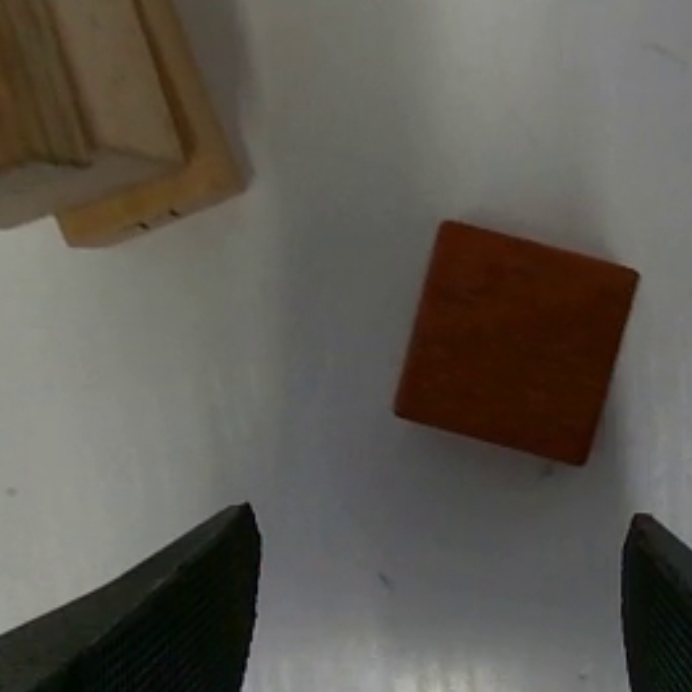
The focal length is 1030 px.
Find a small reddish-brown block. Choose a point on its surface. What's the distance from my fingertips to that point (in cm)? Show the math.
Where the fingertips would meet: pixel (434, 534), depth ≈ 14.9 cm
Small reddish-brown block: pixel (522, 319), depth ≈ 14.8 cm
Ahead = object depth - fingertip depth = 14.8 - 14.9 = -0.1 cm
Right of the fingertips ≈ 1.3 cm
Down from the fingertips ≈ -3.1 cm
Distance = sqrt(ahead^2 + right^2 + down^2) = sqrt((-0.1)^2 + 1.3^2 + (-3.1)^2) = 3.4 cm
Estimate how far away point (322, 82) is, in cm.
15.8
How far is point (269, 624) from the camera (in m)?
0.173
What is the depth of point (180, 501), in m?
0.171
